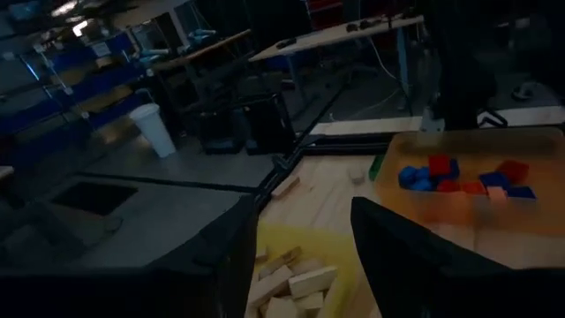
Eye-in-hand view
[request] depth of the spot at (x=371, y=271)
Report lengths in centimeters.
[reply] 9.0cm
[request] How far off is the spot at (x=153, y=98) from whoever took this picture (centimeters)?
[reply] 382.8cm
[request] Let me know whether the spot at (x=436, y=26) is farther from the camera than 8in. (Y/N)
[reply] Y
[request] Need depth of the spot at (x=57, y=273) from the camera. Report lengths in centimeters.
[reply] 3.4cm
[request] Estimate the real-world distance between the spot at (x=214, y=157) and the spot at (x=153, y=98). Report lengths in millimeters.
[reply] 1456mm
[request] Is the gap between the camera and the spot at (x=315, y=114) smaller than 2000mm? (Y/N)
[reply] N
